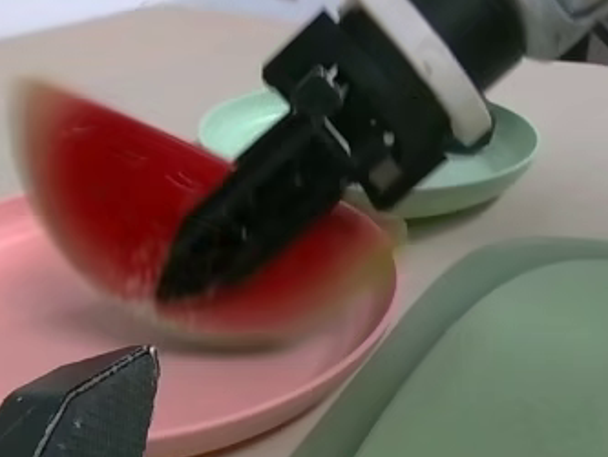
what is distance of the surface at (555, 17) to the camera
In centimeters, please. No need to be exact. roughly 20 centimeters
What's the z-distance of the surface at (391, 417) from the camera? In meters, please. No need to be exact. roughly 0.19 meters
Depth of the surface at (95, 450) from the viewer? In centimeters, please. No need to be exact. roughly 7 centimeters
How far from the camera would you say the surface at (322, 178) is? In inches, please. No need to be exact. roughly 8 inches
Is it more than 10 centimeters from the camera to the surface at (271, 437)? yes
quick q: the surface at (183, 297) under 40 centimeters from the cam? yes
